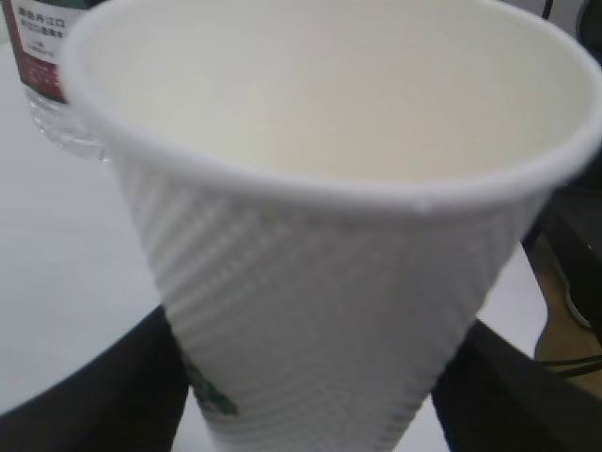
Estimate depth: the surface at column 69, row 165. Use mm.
409 millimeters

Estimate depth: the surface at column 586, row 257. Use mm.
341 millimeters

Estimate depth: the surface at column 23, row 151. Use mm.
420 millimeters

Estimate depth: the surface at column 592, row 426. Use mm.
66 millimeters

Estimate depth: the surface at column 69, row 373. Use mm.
254 millimeters

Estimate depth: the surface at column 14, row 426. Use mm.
67 millimeters

